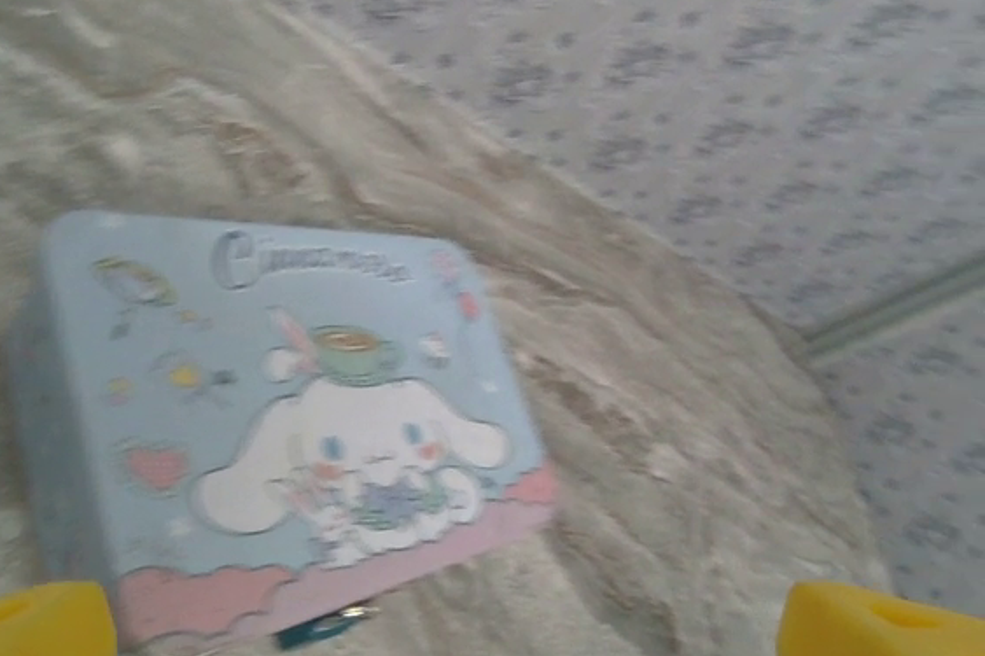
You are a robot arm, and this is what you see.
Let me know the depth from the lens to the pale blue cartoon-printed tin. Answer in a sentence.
In camera coordinates, the pale blue cartoon-printed tin has a depth of 20.8 centimeters.
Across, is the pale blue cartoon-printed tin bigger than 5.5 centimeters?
yes
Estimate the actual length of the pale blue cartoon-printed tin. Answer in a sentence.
Physically, the pale blue cartoon-printed tin is about 18.0 centimeters in length.
